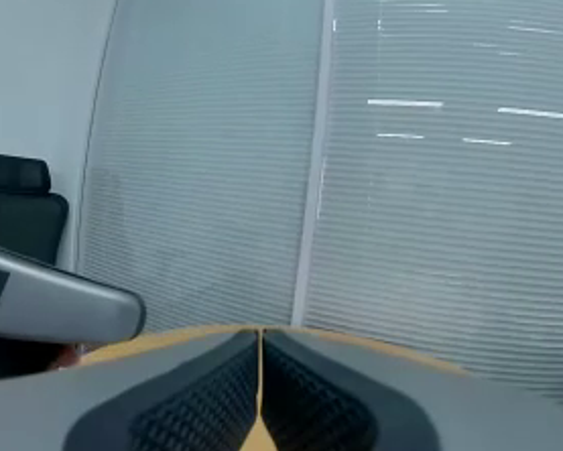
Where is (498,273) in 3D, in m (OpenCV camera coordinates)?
(0.601, 0.150, 0.775)

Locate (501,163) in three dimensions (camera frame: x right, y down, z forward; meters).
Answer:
(0.611, -0.150, 0.748)

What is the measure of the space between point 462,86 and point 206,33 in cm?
91.9

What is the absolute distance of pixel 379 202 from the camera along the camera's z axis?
2.868 feet

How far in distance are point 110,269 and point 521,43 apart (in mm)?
1701

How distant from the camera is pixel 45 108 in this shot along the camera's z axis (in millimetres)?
1138

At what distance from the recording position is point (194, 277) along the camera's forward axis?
1090 millimetres

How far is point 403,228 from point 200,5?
1122 millimetres

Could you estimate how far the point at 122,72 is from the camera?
3.742ft

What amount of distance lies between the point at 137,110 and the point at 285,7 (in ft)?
2.374

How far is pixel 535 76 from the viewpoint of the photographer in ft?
2.233

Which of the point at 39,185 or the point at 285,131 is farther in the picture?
the point at 39,185

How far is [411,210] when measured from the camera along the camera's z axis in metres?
0.847

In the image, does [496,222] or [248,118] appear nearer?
[496,222]

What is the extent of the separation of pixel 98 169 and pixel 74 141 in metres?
0.218

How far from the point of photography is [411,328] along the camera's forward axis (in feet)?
2.849

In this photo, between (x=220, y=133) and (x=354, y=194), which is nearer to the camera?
(x=354, y=194)

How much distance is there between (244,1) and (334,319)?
115.8 cm

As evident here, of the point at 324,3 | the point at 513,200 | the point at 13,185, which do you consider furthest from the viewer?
the point at 13,185

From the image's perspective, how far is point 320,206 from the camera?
0.933m

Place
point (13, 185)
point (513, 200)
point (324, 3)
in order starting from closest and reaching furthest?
point (513, 200) → point (324, 3) → point (13, 185)

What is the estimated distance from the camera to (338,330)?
3.089ft

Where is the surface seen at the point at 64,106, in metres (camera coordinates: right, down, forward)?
(-1.071, -0.551, 1.220)
